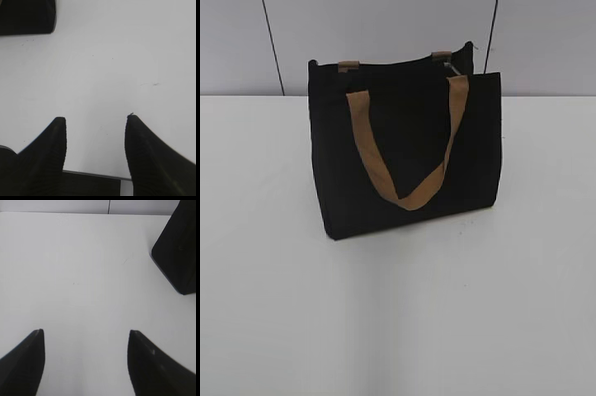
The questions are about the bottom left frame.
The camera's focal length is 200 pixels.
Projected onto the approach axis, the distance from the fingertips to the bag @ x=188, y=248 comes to 33 centimetres.
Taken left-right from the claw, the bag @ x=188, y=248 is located 22 centimetres right.
